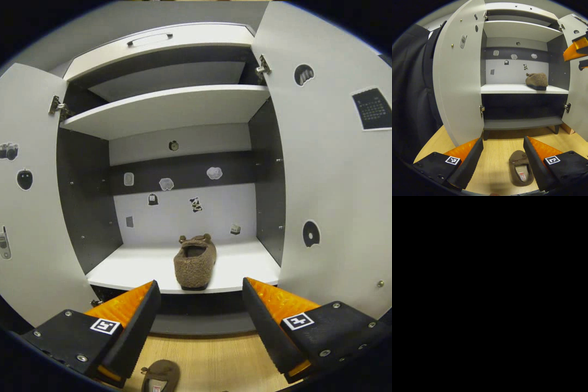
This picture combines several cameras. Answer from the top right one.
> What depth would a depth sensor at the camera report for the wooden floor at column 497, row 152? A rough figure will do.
0.36 m
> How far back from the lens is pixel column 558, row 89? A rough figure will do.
0.39 m
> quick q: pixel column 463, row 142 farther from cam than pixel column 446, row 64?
yep
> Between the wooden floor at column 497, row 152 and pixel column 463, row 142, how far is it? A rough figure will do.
0.27 m
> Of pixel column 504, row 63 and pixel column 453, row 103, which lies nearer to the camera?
pixel column 453, row 103
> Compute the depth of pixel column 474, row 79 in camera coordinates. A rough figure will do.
0.30 m
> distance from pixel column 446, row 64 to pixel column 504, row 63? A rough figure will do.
0.55 m
